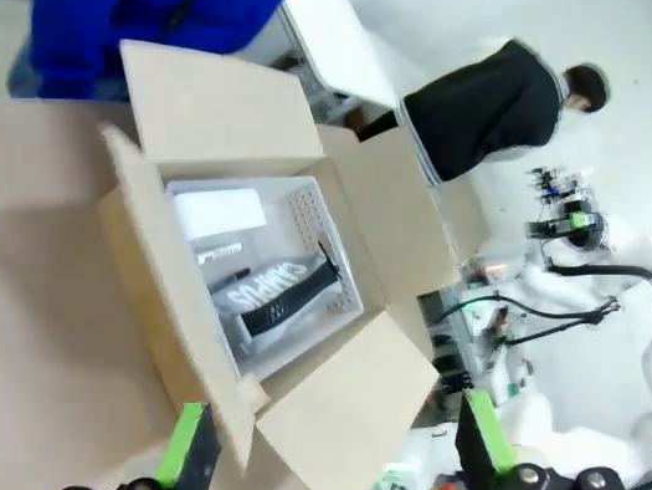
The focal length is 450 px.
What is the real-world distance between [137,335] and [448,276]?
474 mm

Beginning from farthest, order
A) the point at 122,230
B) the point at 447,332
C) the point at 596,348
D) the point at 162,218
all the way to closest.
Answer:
1. the point at 596,348
2. the point at 447,332
3. the point at 122,230
4. the point at 162,218

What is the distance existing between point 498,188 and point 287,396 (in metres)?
3.152

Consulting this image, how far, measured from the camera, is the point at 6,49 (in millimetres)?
1190

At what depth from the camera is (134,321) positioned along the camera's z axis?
41.2cm

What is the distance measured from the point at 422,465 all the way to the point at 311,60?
0.983m

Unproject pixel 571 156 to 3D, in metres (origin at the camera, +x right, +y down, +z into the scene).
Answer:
(1.876, -0.694, 3.055)

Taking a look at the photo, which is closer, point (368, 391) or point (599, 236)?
point (368, 391)

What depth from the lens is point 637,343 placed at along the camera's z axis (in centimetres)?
305.3

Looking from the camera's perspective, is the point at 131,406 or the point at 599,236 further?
the point at 599,236

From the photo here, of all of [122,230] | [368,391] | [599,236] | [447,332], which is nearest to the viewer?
[122,230]

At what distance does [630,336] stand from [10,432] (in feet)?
13.068

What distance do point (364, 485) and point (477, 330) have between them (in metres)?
1.663

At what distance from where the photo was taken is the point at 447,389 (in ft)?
6.467

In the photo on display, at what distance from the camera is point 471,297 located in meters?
1.969

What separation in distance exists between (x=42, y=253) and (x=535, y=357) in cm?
385.4

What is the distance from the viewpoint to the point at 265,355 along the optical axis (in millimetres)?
478

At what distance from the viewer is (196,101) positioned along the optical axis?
1.439 feet

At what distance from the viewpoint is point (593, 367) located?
3.261 meters

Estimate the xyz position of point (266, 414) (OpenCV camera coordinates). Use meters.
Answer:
(-0.054, 0.156, 0.392)

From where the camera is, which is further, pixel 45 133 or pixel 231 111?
pixel 231 111

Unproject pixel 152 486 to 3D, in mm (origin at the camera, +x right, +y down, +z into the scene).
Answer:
(-43, 60, 96)

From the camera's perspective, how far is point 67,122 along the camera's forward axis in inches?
16.41
